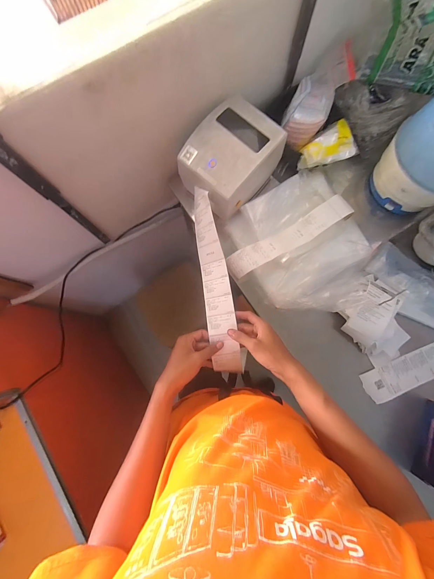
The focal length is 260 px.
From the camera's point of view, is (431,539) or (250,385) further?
(250,385)

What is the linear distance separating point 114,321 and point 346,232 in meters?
1.097

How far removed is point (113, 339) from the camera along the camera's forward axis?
128.7cm

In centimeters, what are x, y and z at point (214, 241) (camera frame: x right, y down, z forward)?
(-0.7, -11.3, 60.8)

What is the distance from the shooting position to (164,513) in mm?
255

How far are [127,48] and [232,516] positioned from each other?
2.181 feet

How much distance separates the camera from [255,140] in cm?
61.3

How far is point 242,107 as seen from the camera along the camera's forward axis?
0.617 metres

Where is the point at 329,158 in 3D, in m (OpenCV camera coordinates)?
(0.304, -0.356, 0.708)

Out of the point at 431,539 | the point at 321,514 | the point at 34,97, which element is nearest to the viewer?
the point at 321,514

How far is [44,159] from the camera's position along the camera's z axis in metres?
0.568

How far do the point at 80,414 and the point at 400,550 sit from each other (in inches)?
43.50

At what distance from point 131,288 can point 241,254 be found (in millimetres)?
786

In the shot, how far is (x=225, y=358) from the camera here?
556 mm

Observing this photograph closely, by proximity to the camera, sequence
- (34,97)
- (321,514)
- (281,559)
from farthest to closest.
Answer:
1. (34,97)
2. (321,514)
3. (281,559)

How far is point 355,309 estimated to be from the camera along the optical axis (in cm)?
65.2

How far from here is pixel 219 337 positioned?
557 mm

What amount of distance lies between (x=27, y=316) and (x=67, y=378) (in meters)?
0.290

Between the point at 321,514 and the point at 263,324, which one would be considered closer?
the point at 321,514

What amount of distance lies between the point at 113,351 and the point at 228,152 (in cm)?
104.8

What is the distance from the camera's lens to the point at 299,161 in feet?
2.305

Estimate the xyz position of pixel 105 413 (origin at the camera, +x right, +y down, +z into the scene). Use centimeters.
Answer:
(-49.1, 54.4, 114.6)

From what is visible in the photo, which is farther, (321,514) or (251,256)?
(251,256)
